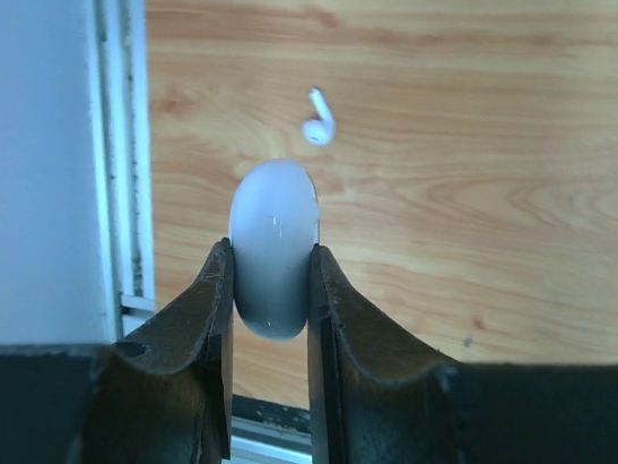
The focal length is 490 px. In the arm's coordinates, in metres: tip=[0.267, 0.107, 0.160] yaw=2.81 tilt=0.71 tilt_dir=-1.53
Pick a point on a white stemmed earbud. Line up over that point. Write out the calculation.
White stemmed earbud: pixel (320, 127)
Where the gripper would land: (276, 254)
Error right in the picture ~ -0.019 m (as if seen from straight overhead; perspective puts the point's pixel right of the landing spot)
Error up in the picture ~ 0.025 m
Picture right, in the arm's axes = (cos(yaw), sin(yaw)) = (cos(2.81), sin(2.81)) = (-0.946, 0.326)
Picture up, in the arm's axes = (-sin(yaw), cos(yaw)) = (-0.326, -0.946)
Move = error right * picture right + error up * picture up = -0.019 * (-0.946, 0.326) + 0.025 * (-0.326, -0.946) = (0.010, -0.030) m
Goal = tip + move = (0.267, 0.107) + (0.010, -0.030) = (0.277, 0.077) m
Distance to move = sqrt(0.010**2 + (-0.030)**2) = 0.032 m
Lined up already (within 0.02 m)? 0.032 >= 0.02, so no
